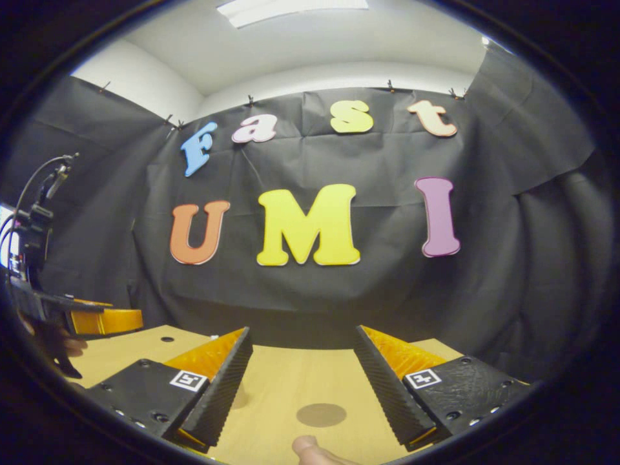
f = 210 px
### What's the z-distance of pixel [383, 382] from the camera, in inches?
Close to 2.9 inches.

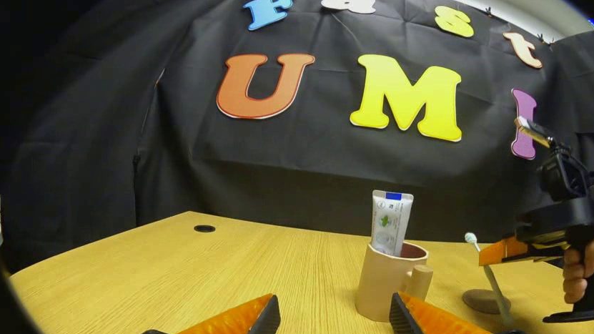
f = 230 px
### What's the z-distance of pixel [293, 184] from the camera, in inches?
Close to 23.9 inches.

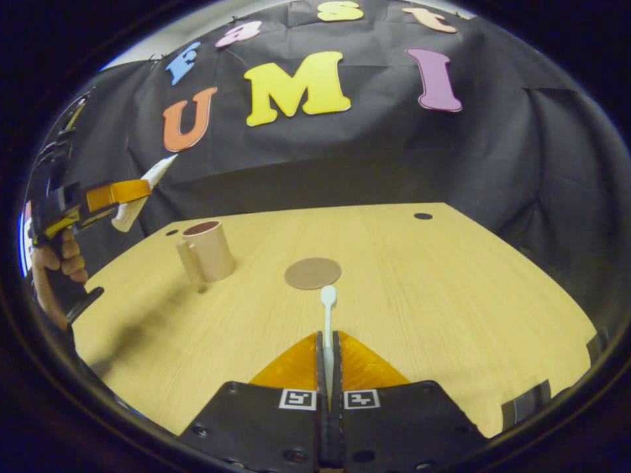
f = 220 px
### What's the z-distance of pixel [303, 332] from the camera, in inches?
Close to 8.5 inches.

